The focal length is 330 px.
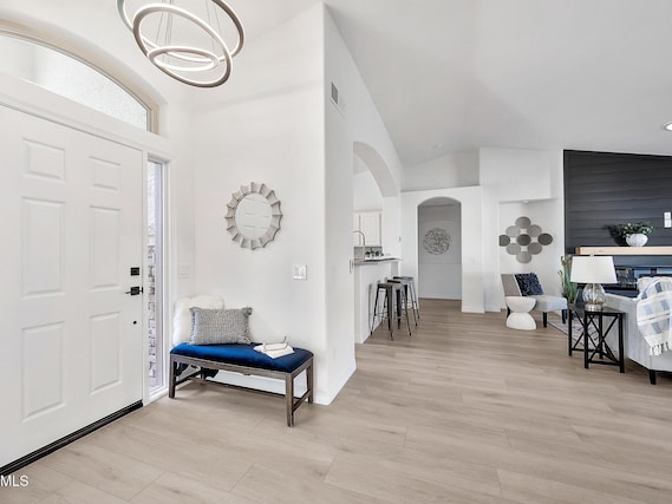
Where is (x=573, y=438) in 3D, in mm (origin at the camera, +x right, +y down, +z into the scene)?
(1610, 1272, 2295)

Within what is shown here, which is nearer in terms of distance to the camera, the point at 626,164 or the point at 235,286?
the point at 235,286

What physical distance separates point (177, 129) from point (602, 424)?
4280mm

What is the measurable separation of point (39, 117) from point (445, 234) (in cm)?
829

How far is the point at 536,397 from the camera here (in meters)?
2.94

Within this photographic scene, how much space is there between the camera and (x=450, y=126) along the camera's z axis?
574cm

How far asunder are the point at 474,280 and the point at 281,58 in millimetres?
5728

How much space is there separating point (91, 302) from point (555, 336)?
5725 millimetres

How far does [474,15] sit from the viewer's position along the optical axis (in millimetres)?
2915

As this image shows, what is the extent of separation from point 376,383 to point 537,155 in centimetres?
600

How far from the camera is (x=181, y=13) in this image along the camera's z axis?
1.55 meters

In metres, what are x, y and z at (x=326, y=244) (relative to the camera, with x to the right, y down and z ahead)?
(-0.09, -0.06, 2.75)

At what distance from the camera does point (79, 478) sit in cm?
180

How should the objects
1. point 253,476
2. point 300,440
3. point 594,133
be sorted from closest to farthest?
point 253,476, point 300,440, point 594,133

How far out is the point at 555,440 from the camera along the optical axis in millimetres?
2263

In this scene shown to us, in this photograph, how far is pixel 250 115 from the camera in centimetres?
299

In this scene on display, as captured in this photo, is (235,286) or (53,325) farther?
(235,286)

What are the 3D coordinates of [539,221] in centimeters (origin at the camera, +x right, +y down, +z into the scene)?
(424, -64, 703)

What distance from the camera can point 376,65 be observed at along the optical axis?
12.3 feet

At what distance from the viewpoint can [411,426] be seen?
7.93 ft

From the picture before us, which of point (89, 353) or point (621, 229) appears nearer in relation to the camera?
point (89, 353)

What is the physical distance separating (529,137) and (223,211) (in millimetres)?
5692

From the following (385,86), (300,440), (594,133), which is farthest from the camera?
(594,133)
